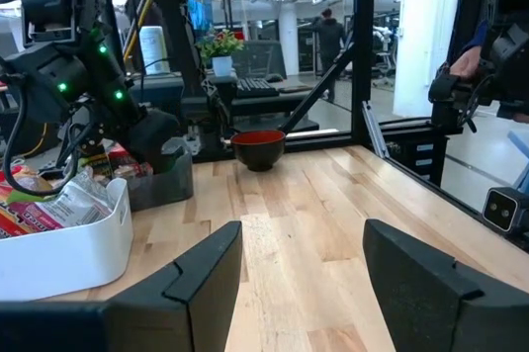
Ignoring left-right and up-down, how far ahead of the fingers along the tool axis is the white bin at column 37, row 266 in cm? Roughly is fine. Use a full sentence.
Measured along the approach axis, the fingertips are short of the white bin at column 37, row 266 by 18 cm.
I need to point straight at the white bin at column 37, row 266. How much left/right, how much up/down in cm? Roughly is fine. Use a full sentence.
The sideways and vertical offset from the gripper's axis to the white bin at column 37, row 266 is 26 cm left and 14 cm down.
